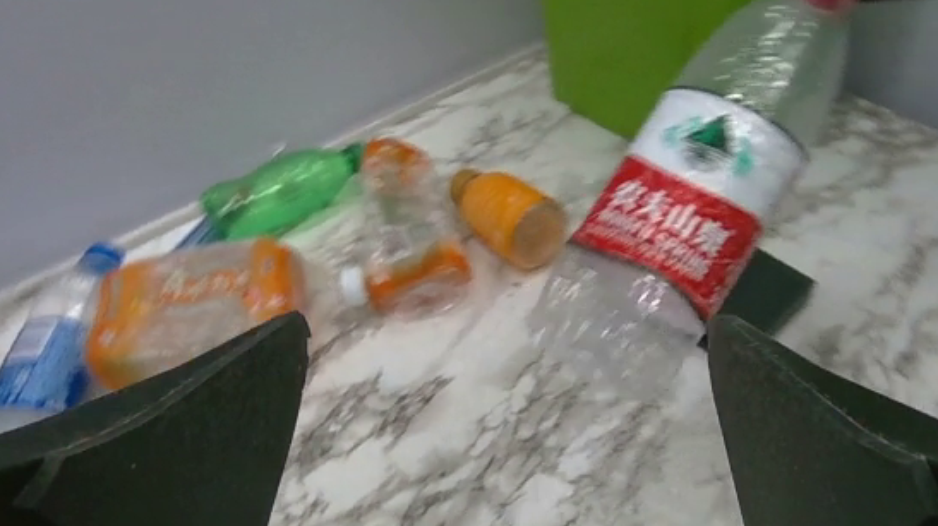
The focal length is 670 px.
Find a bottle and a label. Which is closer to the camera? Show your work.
Bottle: at (518, 221), depth ≈ 54.3 cm
Label: at (709, 168), depth ≈ 27.0 cm
Comparison: 27.0 < 54.3
Answer: label
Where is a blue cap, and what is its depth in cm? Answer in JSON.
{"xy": [110, 254], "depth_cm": 57.2}
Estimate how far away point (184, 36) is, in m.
0.601
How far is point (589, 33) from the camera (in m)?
0.663
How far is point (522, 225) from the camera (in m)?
0.547
